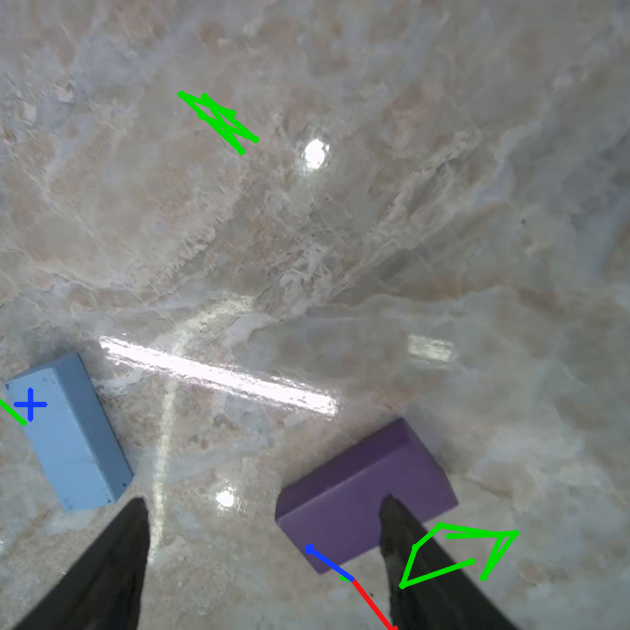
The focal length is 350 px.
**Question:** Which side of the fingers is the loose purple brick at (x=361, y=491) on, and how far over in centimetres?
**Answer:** Should be 3.3 cm to the right.

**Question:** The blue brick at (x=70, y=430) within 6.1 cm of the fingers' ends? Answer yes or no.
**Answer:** no

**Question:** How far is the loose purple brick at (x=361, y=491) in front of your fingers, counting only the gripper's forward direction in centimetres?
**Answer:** Roughly 2.6 cm ahead of the tips.

